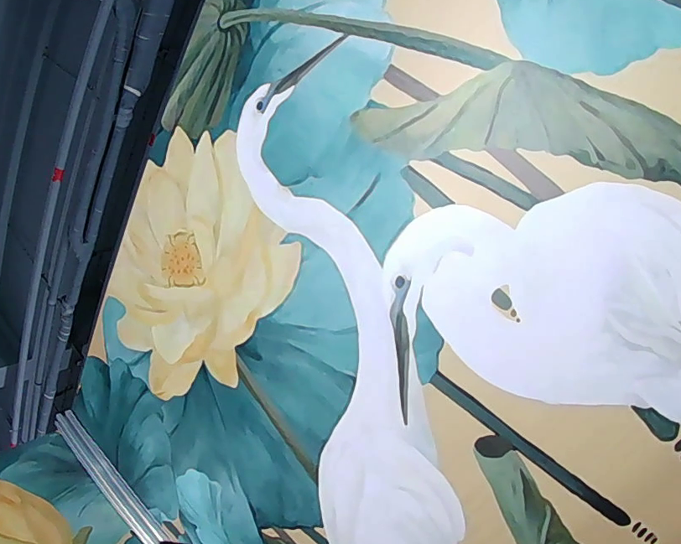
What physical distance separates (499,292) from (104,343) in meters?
0.633

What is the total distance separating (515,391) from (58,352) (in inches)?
106.09

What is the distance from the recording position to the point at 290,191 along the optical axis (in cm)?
58.0

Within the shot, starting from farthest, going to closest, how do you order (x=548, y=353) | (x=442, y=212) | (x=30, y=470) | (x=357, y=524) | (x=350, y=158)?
(x=30, y=470) > (x=357, y=524) > (x=350, y=158) > (x=442, y=212) > (x=548, y=353)

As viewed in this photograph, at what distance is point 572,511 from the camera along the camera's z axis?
18.05 inches

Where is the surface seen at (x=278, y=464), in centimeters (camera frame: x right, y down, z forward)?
(-7.1, 23.7, 66.1)

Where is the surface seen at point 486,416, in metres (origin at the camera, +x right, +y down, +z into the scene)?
(0.138, 0.133, 0.498)

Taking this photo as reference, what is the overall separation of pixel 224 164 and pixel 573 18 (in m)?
0.410

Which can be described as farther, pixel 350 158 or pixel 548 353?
pixel 350 158

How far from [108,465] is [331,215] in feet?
2.166

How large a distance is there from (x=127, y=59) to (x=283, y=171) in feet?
5.405

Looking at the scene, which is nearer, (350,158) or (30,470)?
(350,158)

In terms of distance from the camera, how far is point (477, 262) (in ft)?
1.578

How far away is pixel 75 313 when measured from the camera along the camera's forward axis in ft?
8.426

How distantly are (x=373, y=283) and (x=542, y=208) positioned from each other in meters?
0.182

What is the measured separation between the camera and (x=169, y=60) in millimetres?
1977

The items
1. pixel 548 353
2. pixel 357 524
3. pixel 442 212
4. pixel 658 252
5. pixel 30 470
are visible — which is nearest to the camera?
pixel 658 252

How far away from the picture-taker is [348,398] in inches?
23.00

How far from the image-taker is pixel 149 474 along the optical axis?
83.7 centimetres

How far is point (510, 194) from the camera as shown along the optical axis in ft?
1.486

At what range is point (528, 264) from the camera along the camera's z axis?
1.491 ft

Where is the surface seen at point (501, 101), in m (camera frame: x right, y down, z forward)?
(0.138, -0.140, 0.441)

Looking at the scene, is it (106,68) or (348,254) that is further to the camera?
(106,68)
